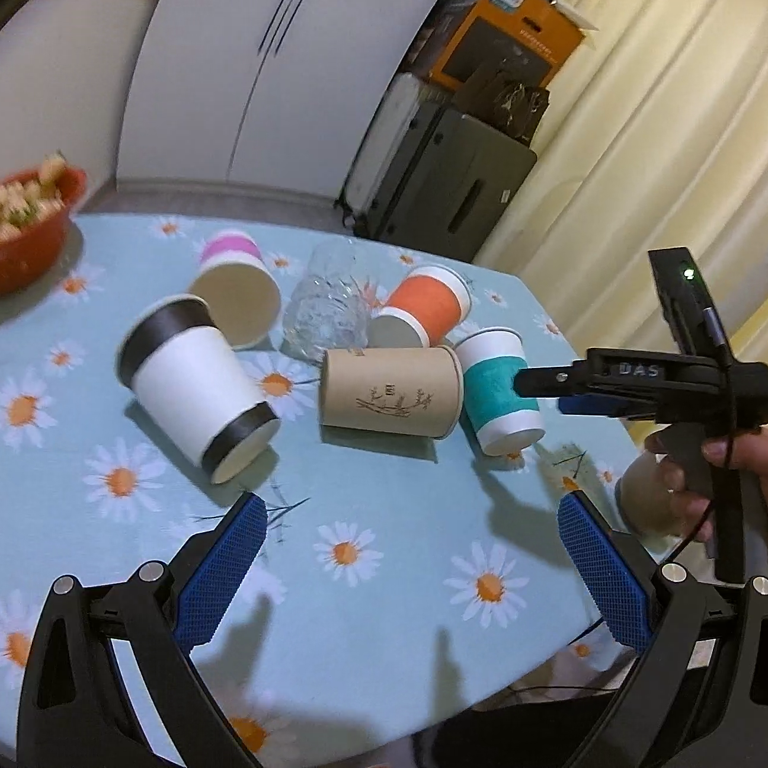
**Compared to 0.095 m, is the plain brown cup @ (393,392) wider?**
No

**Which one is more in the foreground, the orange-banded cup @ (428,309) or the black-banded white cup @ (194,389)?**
The black-banded white cup

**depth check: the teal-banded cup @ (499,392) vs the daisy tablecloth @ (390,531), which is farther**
The teal-banded cup

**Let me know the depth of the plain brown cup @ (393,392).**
Approximately 23.2 cm

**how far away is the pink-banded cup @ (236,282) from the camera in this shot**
Approximately 22.0 cm

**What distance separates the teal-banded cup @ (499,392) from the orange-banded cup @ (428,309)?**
Approximately 9.2 cm

